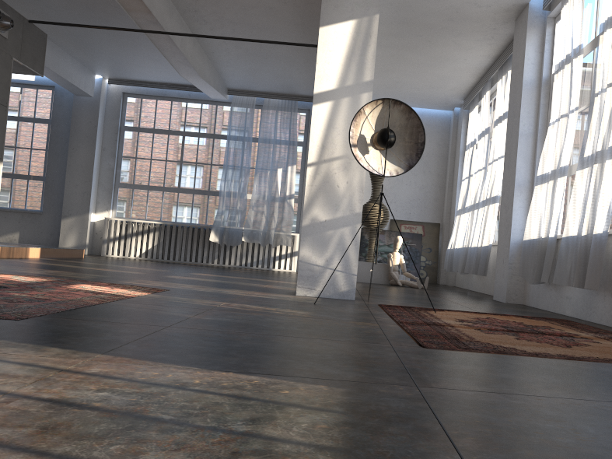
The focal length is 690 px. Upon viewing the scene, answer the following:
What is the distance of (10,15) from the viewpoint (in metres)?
9.46

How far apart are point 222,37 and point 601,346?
24.1 feet

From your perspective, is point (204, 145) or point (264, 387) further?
point (204, 145)

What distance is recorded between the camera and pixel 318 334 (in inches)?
142

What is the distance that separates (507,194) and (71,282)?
584 cm

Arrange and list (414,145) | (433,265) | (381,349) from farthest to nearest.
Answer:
(433,265) > (414,145) > (381,349)

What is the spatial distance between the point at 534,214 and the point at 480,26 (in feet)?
11.0

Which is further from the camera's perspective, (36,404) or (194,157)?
(194,157)

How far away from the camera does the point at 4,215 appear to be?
16.1m

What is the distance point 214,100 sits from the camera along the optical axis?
16.0 m

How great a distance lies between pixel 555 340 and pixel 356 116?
2.93 metres

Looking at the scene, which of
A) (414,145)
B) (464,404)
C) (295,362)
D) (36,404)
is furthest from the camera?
(414,145)

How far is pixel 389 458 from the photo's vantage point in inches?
56.1

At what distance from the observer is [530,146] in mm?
8858

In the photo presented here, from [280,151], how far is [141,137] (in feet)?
10.5

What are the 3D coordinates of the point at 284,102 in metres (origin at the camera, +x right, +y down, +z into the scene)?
(-0.49, -2.88, 15.71)

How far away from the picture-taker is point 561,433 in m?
1.75

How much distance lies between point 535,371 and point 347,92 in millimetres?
4545

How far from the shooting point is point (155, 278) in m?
7.97

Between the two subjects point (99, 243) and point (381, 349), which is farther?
point (99, 243)

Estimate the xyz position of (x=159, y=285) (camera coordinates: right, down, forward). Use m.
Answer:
(-1.37, 0.53, 6.61)

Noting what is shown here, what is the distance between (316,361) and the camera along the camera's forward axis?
268 centimetres

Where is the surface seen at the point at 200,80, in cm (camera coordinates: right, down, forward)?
(-199, -281, 1322)
